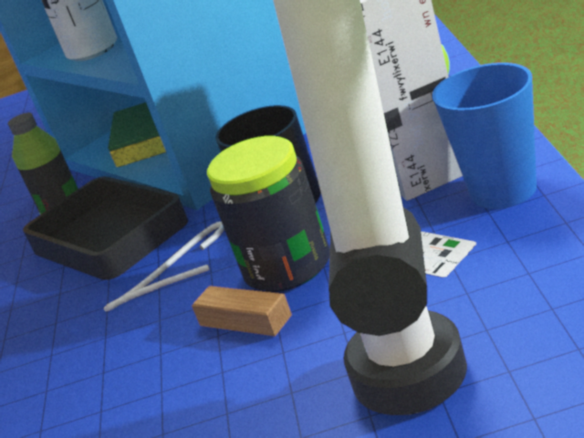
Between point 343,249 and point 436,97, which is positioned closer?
point 343,249

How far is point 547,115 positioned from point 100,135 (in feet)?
4.58

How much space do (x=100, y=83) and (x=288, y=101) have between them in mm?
217

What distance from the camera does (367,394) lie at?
716 mm

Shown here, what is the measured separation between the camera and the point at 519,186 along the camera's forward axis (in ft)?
2.95

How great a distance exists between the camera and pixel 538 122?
2.37 metres

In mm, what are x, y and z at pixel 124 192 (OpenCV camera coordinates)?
(-193, -31, 1131)

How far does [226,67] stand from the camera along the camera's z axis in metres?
1.07

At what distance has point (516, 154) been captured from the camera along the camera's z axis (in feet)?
2.88

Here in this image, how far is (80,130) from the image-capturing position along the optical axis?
4.219 ft

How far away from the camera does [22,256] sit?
3.644 feet

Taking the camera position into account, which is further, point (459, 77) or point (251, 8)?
point (251, 8)

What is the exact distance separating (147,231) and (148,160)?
0.20 meters

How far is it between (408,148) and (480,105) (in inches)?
3.12

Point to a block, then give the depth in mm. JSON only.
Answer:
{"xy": [242, 310], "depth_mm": 845}

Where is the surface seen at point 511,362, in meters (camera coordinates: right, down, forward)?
(0.164, 0.107, 0.731)

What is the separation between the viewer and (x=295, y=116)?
990mm
